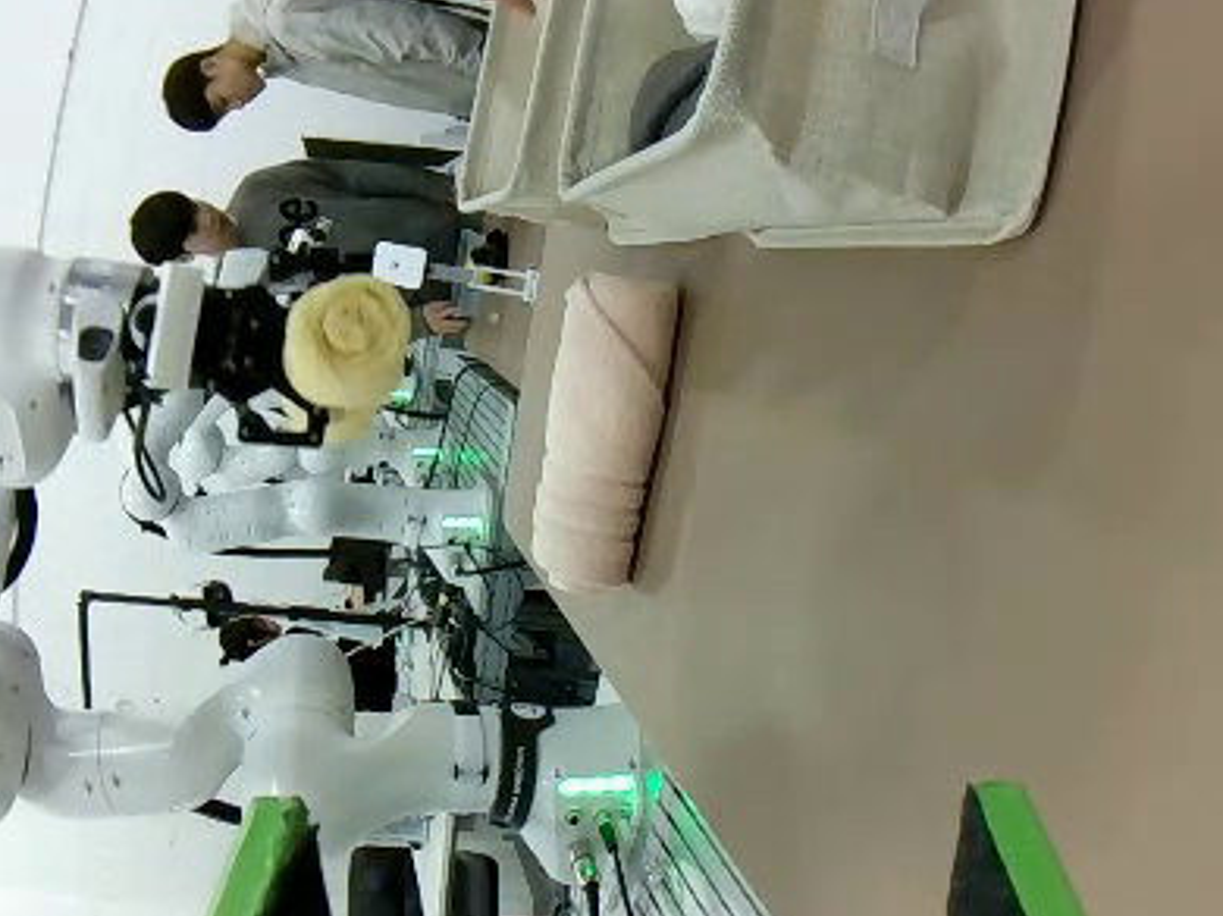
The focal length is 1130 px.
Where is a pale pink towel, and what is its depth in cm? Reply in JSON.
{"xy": [606, 390], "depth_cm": 73.0}
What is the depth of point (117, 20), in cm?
436.9
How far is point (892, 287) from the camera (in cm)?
48.3
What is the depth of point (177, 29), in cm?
448.6
